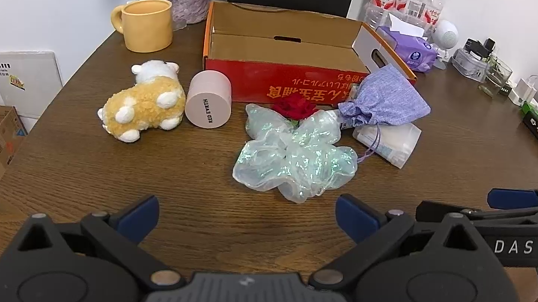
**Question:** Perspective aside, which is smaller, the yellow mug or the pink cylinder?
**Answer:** pink cylinder

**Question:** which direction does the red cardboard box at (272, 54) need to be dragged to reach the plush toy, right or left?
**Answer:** left

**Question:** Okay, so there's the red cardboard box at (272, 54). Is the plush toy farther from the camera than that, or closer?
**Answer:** closer

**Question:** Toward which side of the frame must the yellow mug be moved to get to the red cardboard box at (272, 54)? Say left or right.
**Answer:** right

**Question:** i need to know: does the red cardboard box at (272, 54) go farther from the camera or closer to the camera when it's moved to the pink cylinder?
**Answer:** closer

